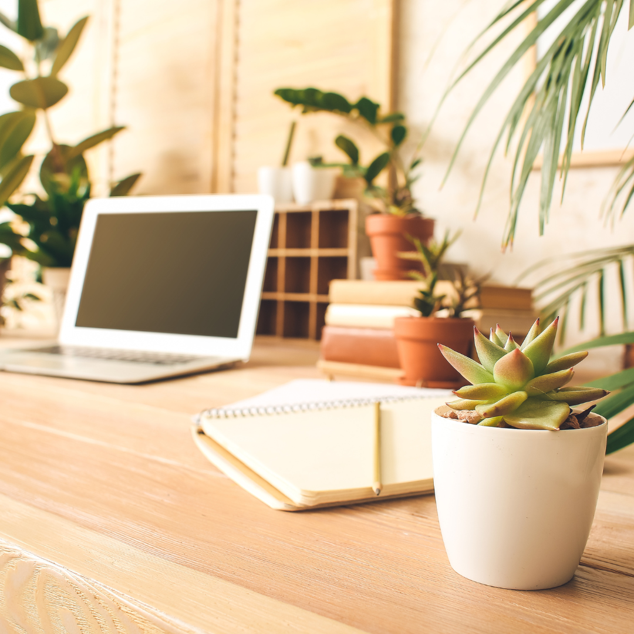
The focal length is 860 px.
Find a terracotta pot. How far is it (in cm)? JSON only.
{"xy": [428, 351], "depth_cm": 100.1}
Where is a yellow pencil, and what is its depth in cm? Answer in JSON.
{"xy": [377, 449], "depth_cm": 67.1}
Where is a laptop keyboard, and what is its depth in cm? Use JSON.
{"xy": [117, 354], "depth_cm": 124.8}
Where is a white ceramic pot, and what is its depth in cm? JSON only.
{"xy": [515, 499], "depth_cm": 50.4}
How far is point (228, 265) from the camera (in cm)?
126.2
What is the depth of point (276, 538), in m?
0.578
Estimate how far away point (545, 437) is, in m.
0.499
